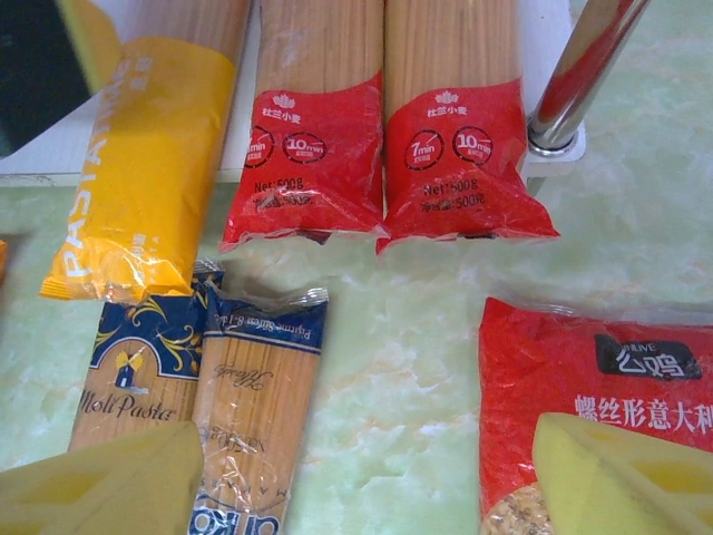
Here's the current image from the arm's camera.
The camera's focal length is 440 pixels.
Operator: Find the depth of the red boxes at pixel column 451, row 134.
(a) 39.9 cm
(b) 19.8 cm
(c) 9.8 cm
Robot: b
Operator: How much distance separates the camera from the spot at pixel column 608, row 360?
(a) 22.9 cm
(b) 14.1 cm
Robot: a
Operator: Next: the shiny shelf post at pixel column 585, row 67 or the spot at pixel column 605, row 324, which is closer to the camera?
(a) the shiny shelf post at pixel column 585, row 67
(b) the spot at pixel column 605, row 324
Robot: a
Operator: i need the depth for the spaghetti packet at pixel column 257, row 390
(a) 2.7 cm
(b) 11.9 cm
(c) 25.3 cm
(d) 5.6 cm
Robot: c
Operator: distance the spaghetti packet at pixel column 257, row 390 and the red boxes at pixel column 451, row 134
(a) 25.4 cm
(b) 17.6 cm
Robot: b
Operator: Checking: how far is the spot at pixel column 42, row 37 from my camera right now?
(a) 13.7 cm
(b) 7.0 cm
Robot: a
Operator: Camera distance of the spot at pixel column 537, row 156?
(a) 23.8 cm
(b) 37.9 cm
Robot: a
